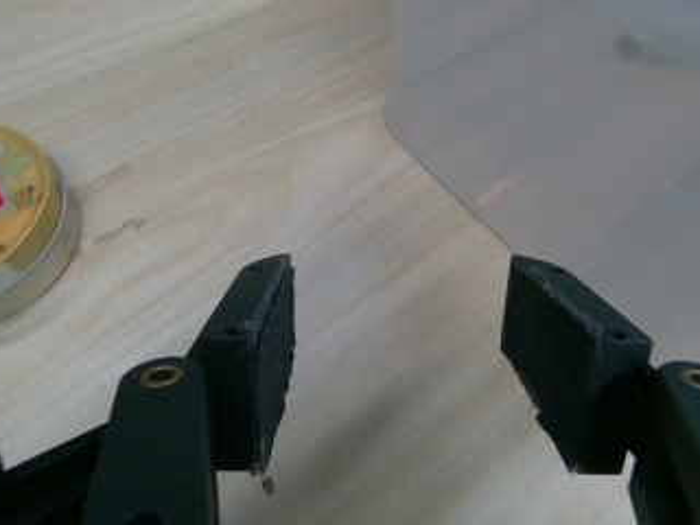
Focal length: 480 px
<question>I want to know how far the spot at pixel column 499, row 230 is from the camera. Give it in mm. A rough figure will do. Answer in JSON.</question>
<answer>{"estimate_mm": 178}</answer>
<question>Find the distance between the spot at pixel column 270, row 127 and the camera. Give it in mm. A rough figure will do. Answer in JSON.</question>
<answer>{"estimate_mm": 199}</answer>
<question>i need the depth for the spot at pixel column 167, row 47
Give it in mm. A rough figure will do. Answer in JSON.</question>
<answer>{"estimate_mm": 223}</answer>
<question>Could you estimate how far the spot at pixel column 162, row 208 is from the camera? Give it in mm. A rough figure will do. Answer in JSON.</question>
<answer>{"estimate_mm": 178}</answer>
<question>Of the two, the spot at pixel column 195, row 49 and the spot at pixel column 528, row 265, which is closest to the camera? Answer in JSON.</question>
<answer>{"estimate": "spot at pixel column 528, row 265"}</answer>
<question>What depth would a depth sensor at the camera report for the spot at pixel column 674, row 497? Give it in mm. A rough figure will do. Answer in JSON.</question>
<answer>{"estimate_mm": 60}</answer>
